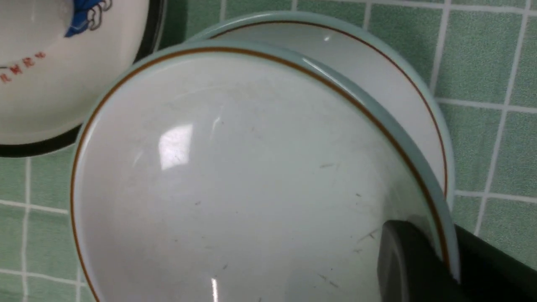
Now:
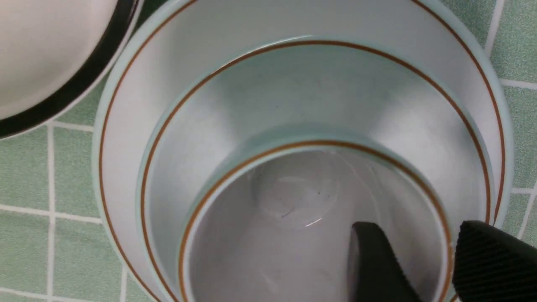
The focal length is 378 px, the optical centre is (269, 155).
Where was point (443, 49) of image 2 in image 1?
[386, 76]
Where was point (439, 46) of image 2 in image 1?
[382, 74]
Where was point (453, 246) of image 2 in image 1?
on the gripper
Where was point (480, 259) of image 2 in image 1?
on the gripper
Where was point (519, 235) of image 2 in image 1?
[475, 234]
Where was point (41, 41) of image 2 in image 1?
[80, 78]
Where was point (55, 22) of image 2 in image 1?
[91, 64]
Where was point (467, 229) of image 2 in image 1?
on the gripper
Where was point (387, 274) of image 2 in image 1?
on the gripper
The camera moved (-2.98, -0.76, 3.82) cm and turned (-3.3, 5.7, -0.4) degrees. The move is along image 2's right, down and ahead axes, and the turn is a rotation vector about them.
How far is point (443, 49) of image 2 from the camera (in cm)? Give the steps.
Match in image 1: (386, 76)
Lens distortion: small
With the camera's turn undone = (386, 76) rotated by (3.3, -5.7, 0.4) degrees = (348, 56)
Disparity in x = 348 − 443 = -95 px
Pixels from centre = 348 − 269 = 79 px
Depth = (focal length × move right − pixels from centre × move ahead) / disparity = (378 × (-2.98) − 79 × 3.82) / (-95) = (-1126.44 − 301.78) / (-95) = -1428.22 / (-95) = 15.0 cm
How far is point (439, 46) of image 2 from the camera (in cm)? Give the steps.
Match in image 1: (382, 74)
Lens distortion: small
With the camera's turn undone = (382, 74) rotated by (3.3, -5.7, 0.4) degrees = (344, 54)
Disparity in x = 344 − 439 = -95 px
Pixels from centre = 344 − 269 = 75 px
Depth = (focal length × move right − pixels from centre × move ahead) / disparity = (378 × (-2.98) − 75 × 3.82) / (-95) = (-1126.44 − 286.5) / (-95) = -1412.94 / (-95) = 14.9 cm
